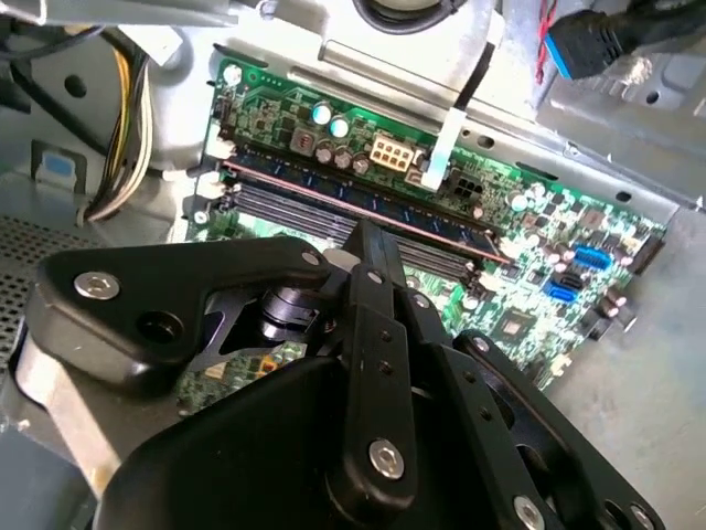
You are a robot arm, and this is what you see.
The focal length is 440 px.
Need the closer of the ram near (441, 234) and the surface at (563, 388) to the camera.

The ram near (441, 234)

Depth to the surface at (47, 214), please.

20.6 centimeters

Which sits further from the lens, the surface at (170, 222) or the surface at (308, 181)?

The surface at (170, 222)

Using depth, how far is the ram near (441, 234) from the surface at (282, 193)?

8.1 centimeters

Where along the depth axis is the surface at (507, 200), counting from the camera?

22.3 centimeters

